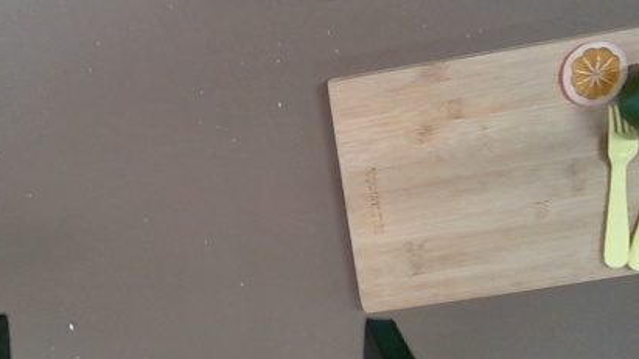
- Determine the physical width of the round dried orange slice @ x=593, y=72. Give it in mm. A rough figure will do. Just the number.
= 56
